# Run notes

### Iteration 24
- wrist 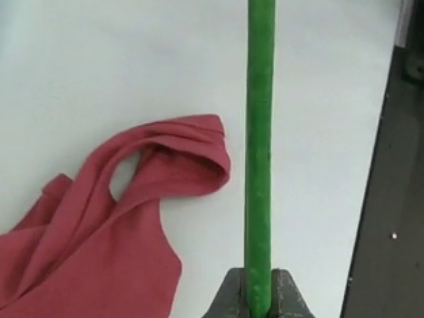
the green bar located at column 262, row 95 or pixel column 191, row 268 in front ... The green bar located at column 262, row 95.
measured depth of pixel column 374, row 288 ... 42.6 centimetres.

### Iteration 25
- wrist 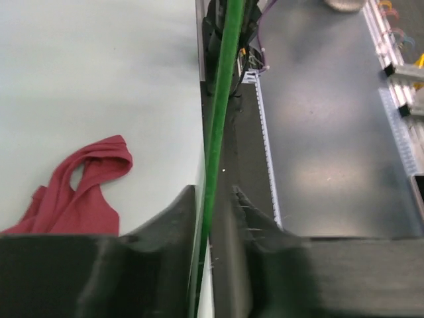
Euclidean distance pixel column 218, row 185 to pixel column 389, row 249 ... 41.4 centimetres.
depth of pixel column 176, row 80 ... 50.2 centimetres.
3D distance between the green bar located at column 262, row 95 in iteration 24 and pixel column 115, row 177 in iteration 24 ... 33.0 centimetres.

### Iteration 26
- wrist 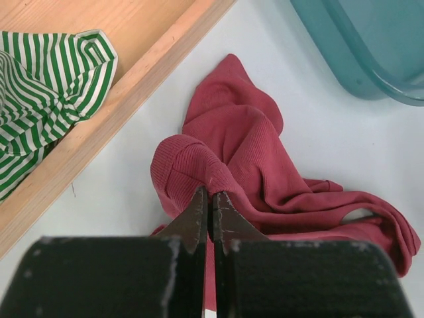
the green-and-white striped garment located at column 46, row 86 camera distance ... 23.3 centimetres.
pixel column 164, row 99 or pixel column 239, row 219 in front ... Pixel column 239, row 219.
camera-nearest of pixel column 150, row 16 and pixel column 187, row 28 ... Pixel column 187, row 28.
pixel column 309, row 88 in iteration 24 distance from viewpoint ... 48.3 centimetres.
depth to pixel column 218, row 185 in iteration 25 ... 44.7 centimetres.
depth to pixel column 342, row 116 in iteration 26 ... 34.3 centimetres.
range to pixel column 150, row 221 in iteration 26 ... 29.6 centimetres.
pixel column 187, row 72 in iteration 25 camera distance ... 51.5 centimetres.
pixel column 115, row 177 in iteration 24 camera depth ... 43.1 centimetres.
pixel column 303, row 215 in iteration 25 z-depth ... 46.6 centimetres.
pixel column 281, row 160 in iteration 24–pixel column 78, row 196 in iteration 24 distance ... 17.1 centimetres.
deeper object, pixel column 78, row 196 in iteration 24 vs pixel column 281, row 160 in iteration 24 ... Pixel column 281, row 160 in iteration 24.
